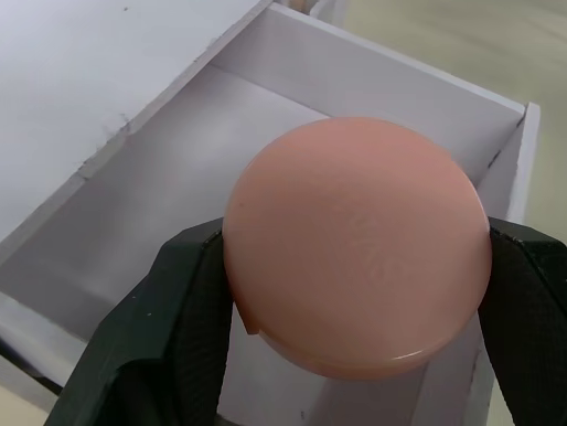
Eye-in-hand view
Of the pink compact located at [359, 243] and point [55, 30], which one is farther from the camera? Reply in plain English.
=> Between point [55, 30] and the pink compact located at [359, 243], the object deeper in the scene is point [55, 30].
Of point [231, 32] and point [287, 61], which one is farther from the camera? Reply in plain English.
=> Between point [287, 61] and point [231, 32], the object deeper in the scene is point [287, 61].
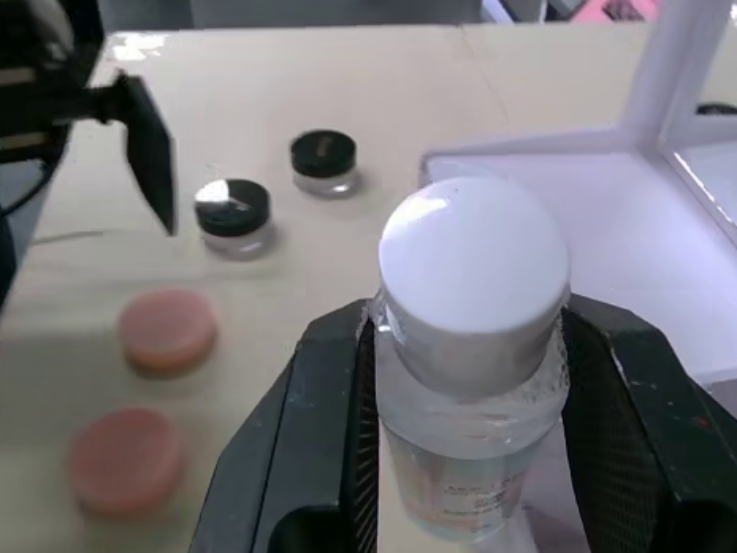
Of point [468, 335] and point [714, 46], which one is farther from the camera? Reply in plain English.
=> Between point [714, 46] and point [468, 335], the object deeper in the scene is point [714, 46].
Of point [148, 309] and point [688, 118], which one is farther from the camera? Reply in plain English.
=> Between point [688, 118] and point [148, 309], the object deeper in the scene is point [148, 309].
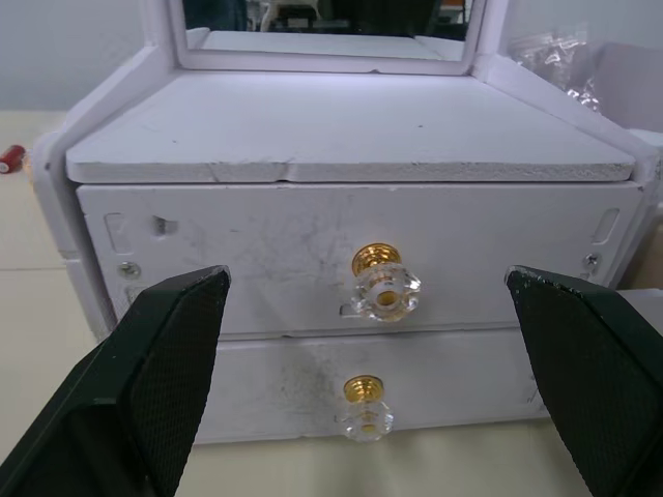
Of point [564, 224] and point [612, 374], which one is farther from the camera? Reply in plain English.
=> Between point [612, 374] and point [564, 224], the object deeper in the scene is point [564, 224].
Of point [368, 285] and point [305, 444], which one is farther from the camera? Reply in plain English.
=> Between point [305, 444] and point [368, 285], the object deeper in the scene is point [305, 444].
